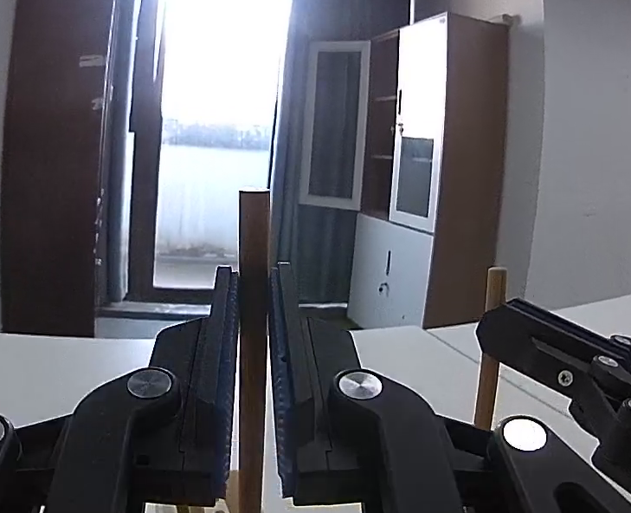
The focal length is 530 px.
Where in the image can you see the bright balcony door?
(218,102)

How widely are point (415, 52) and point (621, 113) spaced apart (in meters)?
1.112

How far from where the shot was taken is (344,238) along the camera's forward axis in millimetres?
3219

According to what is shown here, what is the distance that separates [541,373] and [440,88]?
7.668ft

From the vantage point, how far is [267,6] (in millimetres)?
3028

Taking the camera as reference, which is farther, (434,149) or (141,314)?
(141,314)

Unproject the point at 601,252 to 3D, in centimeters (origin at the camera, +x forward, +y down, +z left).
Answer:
(241.0, 3.9, -143.5)

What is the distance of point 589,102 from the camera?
2217 mm

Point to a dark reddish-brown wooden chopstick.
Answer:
(253,241)

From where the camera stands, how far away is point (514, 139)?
2.344 meters

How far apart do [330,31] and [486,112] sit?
1158 millimetres

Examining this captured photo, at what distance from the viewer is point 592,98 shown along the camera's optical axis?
2.220m

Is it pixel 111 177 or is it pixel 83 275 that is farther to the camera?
pixel 111 177

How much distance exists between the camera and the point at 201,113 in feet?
10.148

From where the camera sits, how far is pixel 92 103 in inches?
75.59

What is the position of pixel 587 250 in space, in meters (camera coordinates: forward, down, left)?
(2.375, 0.020, -1.330)

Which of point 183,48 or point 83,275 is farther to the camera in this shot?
point 183,48

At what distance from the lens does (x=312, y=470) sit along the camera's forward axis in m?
0.074

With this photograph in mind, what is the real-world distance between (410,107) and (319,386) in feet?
8.562
